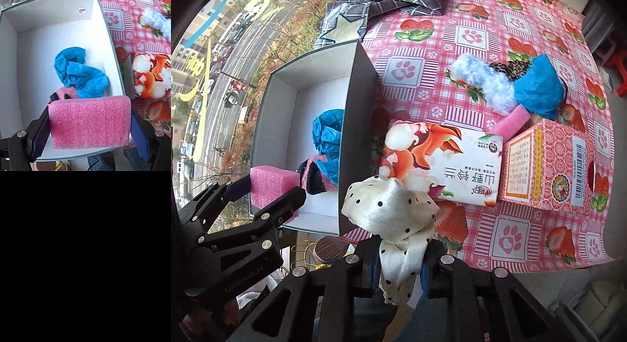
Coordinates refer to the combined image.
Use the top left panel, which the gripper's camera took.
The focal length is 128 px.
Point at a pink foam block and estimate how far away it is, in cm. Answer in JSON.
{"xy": [90, 121], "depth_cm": 9.8}
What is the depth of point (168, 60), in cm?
23.5
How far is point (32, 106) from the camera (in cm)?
25.4
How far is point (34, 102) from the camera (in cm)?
25.7
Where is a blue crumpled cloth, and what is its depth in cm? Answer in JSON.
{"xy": [78, 70], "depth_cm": 24.4}
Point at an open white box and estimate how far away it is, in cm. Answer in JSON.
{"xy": [60, 4], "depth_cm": 24.1}
